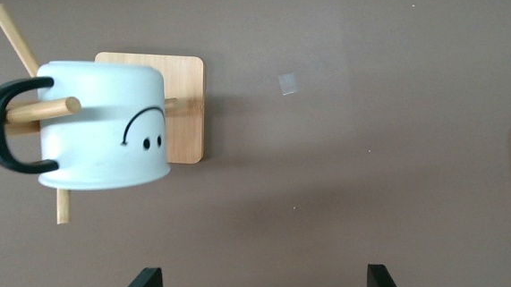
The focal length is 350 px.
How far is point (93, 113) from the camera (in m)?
0.22
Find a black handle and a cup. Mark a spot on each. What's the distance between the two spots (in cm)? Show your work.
Black handle: pixel (14, 88), depth ≈ 20.7 cm
Cup: pixel (108, 146), depth ≈ 22.9 cm
Gap across the image ≈ 5.8 cm
Depth gap = 22.9 − 20.7 = 2.2 cm
Distance = √(gap across the image² + depth gap²) = √(5.8² + 2.2²) = 6.2 cm
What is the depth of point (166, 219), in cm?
54.9
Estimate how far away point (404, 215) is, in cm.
54.8
